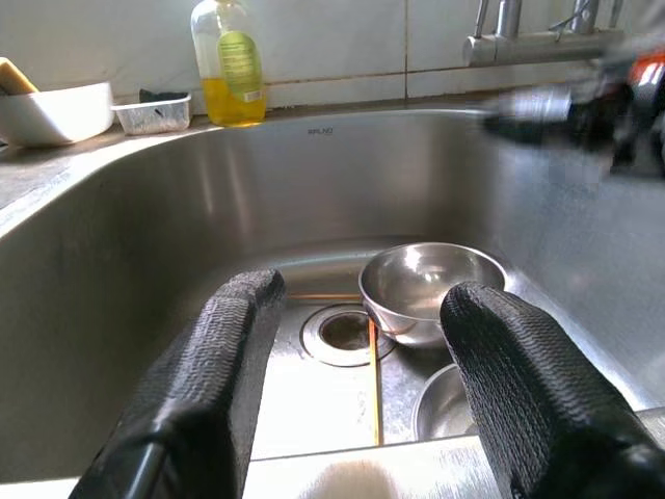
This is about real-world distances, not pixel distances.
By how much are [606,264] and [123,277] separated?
0.40 meters

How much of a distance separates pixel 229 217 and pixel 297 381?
209mm

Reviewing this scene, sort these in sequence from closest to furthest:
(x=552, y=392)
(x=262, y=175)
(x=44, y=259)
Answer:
(x=552, y=392), (x=44, y=259), (x=262, y=175)

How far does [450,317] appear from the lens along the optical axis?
0.10m

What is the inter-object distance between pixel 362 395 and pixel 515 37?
0.38 metres

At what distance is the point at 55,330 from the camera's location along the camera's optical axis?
26.4 centimetres

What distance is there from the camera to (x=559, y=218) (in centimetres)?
39.2

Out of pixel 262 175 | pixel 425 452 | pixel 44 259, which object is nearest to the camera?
pixel 425 452

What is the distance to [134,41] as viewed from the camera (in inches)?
19.14

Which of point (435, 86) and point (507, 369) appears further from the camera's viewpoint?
point (435, 86)

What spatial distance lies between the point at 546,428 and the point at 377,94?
527mm

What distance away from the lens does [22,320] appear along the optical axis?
0.24m

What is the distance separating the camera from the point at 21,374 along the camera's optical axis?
227mm

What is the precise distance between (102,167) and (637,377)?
45.9 centimetres

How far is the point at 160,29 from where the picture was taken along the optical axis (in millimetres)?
483

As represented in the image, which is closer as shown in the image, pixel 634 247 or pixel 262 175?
pixel 634 247

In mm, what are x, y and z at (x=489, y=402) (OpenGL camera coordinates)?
(30, -29, -79)

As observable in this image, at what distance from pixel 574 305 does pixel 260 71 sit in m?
0.40

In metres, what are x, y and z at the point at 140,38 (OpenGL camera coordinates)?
(-0.223, 0.244, -0.485)

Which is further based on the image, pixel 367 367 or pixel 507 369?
pixel 367 367

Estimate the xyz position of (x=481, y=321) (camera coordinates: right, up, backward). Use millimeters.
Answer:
(30, -15, -85)

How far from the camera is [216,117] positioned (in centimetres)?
47.5

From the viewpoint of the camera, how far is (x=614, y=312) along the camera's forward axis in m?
0.33
